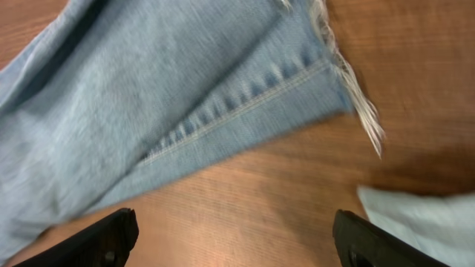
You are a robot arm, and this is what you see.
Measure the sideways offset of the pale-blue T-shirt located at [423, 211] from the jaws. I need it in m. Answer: About 0.08 m right.
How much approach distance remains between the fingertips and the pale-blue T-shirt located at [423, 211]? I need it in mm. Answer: 7 mm in the pointing direction.
